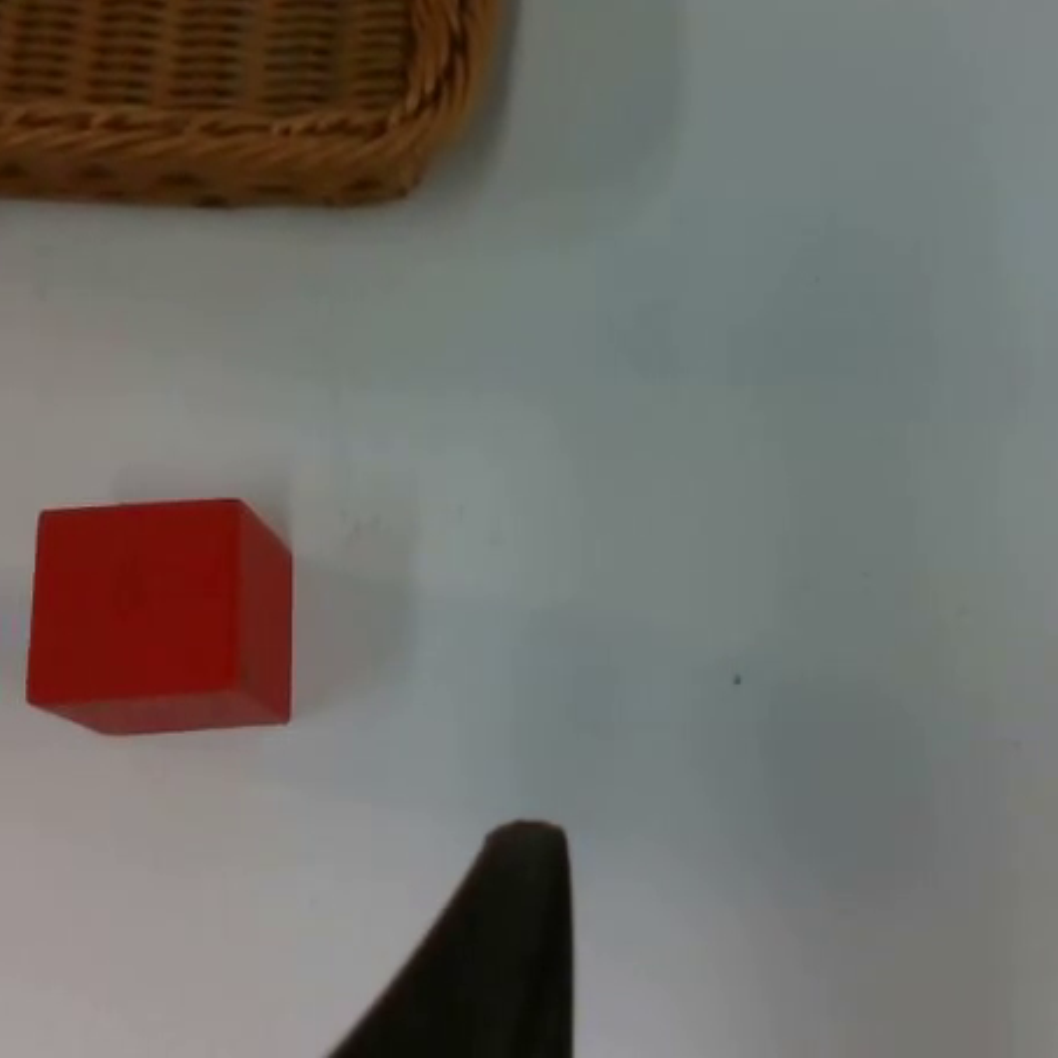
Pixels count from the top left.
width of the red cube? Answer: It's about 6.6 centimetres across.
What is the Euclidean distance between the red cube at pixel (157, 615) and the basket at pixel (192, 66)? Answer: Roughly 19.1 centimetres in a straight line.
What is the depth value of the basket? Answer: 43.9 centimetres.
